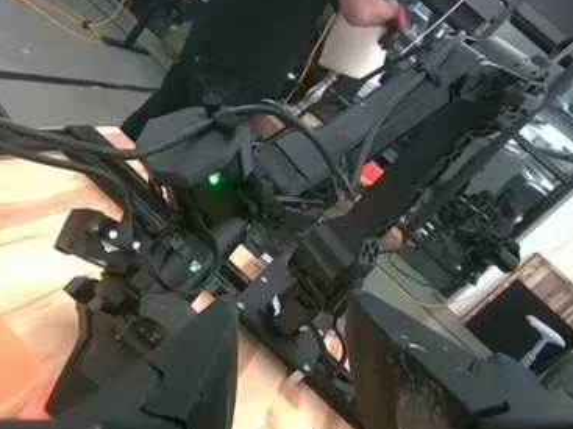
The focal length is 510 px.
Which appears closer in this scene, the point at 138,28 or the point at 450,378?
the point at 450,378

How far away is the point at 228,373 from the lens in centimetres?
8.3

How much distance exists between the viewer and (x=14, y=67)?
283.7 centimetres

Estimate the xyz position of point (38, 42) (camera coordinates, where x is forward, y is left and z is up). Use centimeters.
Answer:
(335.6, 170.0, 117.5)

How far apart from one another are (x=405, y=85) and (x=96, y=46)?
4.317m

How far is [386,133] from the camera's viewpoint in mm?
441

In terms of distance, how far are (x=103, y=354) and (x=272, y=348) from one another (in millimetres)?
308

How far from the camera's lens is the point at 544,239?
13.362 feet

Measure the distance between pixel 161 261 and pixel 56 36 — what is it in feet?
13.086

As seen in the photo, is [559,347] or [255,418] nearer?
[255,418]

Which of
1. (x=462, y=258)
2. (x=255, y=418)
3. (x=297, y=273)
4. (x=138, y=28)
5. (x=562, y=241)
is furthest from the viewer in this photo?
(x=138, y=28)

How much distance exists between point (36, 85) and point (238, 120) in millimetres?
2997

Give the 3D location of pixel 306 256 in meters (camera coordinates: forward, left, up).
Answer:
(0.582, -0.022, -0.049)

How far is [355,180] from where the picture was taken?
43.4cm

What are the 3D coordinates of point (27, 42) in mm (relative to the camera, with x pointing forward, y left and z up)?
(3232, 1712, 1134)

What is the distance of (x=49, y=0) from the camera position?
4.112m

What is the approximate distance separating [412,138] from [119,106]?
3.326 meters

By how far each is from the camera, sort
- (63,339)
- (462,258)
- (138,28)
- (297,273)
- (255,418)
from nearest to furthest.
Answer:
(63,339)
(255,418)
(297,273)
(462,258)
(138,28)

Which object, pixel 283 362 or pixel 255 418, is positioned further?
pixel 283 362

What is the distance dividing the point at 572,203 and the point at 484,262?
2.638 m

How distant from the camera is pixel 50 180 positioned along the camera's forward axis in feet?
1.928

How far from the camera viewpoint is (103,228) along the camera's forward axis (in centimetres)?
33.5

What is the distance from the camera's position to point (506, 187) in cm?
416.7
